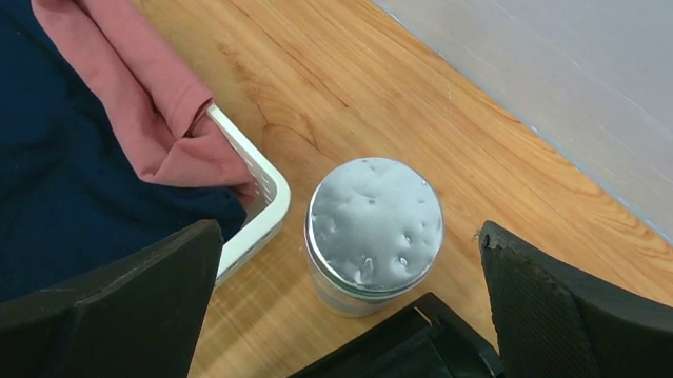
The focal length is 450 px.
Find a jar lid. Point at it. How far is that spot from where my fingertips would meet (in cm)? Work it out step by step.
Where the fingertips would meet: at (345, 230), depth ≈ 14.9 cm
Jar lid: at (375, 231), depth ≈ 18.3 cm
Ahead = object depth - fingertip depth = 18.3 - 14.9 = 3.4 cm
Right of the fingertips ≈ 1.1 cm
Down from the fingertips ≈ 0.5 cm
Distance = sqrt(ahead^2 + right^2 + down^2) = sqrt(3.4^2 + 1.1^2 + 0.5^2) = 3.6 cm
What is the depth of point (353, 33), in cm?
40.0
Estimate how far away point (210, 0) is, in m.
0.401
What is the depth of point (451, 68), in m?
0.395
